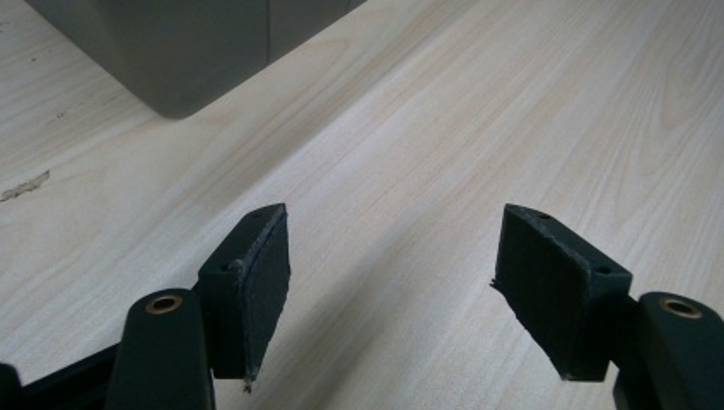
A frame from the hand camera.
Q: camera to pixel (318, 216) distance pls
A: 15.7 centimetres
Q: camera to pixel (659, 257) distance pls
A: 17.8 centimetres
Q: camera to pixel (57, 364) distance pls
A: 12.0 centimetres
Q: camera to pixel (426, 364) distance pls
A: 14.0 centimetres
